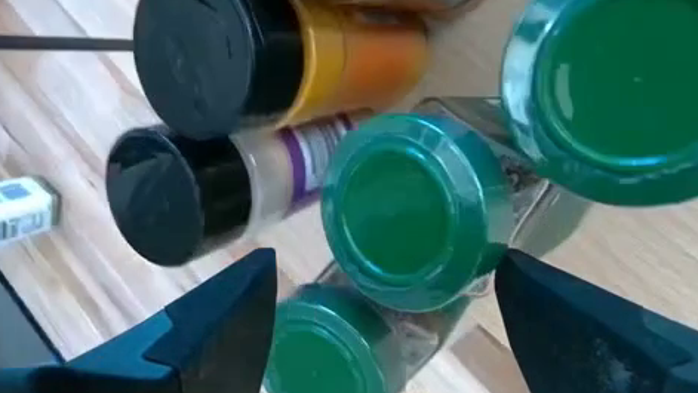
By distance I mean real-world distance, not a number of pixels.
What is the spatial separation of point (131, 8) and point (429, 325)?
1.074ft

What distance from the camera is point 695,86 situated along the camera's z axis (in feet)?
0.245

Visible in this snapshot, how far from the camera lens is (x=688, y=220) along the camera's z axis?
18.2 centimetres

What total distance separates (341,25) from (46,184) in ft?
1.413

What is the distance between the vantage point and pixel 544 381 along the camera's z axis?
0.284ft

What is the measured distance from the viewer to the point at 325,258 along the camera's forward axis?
31.8cm

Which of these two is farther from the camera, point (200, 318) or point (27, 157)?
point (27, 157)

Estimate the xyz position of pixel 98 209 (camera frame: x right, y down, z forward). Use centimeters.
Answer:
(-22.9, 1.2, 43.6)

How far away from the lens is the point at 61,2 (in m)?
0.387

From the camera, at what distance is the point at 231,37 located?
12.2cm

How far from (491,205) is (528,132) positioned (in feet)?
0.051

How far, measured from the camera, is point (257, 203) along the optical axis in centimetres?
16.0

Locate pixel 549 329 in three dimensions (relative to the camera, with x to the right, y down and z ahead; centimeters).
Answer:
(3.5, 2.3, 8.4)

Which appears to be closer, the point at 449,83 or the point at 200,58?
the point at 200,58

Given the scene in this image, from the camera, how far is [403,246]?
0.101 m

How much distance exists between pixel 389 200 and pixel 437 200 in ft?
0.035

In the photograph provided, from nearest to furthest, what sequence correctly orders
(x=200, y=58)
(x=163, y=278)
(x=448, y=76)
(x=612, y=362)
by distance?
(x=612, y=362)
(x=200, y=58)
(x=448, y=76)
(x=163, y=278)

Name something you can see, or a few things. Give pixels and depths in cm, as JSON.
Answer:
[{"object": "green lid", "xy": [412, 214], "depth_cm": 9.9}]
